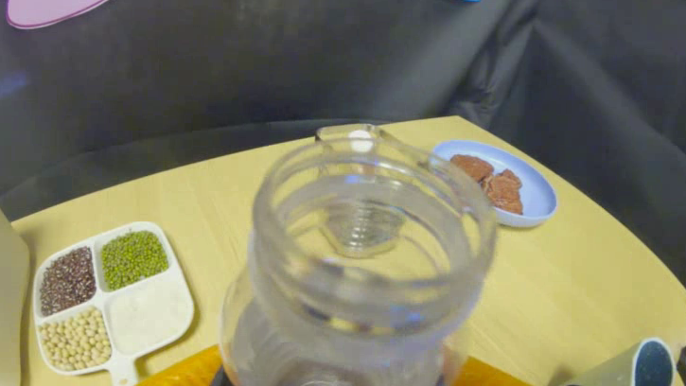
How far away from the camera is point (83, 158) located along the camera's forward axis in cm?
39.4

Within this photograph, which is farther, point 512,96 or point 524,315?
point 512,96

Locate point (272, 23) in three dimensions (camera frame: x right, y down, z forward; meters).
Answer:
(-0.117, -0.337, 0.445)

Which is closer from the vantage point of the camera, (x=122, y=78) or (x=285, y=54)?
(x=122, y=78)

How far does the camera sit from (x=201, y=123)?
1.623 ft

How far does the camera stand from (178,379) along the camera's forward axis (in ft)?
0.279

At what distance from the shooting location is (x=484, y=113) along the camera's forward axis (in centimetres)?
83.8

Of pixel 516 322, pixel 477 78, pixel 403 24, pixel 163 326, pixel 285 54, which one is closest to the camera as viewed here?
pixel 163 326

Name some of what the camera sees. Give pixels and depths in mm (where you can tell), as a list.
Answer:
- orange coaster (178,379): 85 mm
- clear cup (348,131)
- blue plate (539,201): 393 mm
- yellow table (576,279): 280 mm
- white cylinder (628,379)

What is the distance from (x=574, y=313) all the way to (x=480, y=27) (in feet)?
2.604

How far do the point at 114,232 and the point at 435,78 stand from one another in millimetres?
737

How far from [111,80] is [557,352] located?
2.286ft

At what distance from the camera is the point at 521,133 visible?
3.160ft

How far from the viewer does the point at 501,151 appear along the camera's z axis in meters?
0.475

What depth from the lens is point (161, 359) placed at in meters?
0.162

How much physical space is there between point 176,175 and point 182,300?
0.705ft

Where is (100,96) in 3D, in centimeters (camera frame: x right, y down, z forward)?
(-38.0, -19.3, 35.8)

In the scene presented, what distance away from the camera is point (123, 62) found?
35.2cm
